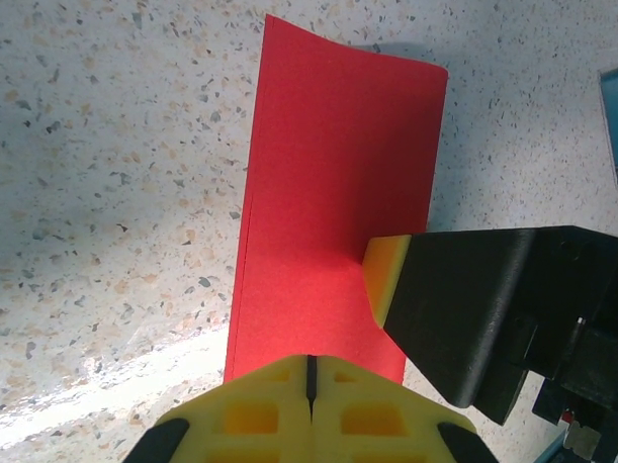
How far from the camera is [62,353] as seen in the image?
11.8cm

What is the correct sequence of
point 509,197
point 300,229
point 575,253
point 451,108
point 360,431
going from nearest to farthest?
point 360,431
point 575,253
point 300,229
point 451,108
point 509,197

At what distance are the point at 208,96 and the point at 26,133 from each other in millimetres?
54

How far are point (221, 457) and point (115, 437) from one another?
9.9 cm

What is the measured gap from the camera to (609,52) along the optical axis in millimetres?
327

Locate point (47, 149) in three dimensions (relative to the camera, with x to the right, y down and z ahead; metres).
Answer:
(-0.073, -0.023, 0.108)

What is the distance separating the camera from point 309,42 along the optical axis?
15.2 centimetres

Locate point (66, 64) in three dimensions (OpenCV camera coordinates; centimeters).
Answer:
(-6.7, -4.6, 10.7)

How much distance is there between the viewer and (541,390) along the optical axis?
0.137 meters

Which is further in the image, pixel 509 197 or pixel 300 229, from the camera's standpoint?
pixel 509 197

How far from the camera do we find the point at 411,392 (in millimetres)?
71

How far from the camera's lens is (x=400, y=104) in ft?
0.611

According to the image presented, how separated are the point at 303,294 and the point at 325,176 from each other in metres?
0.051

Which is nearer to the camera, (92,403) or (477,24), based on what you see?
(92,403)

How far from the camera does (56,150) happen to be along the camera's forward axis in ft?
0.357

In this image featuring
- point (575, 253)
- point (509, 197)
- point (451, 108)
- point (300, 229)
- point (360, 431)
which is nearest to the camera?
point (360, 431)

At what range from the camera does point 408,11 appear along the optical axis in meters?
0.181

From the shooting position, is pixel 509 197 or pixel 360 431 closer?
pixel 360 431

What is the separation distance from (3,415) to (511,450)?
36.9 cm

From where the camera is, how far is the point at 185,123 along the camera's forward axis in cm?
12.9

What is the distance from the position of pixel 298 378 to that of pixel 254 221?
3.25 inches

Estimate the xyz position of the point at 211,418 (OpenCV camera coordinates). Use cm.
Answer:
(-1.6, 3.0, 6.2)

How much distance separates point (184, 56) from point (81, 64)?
30 mm
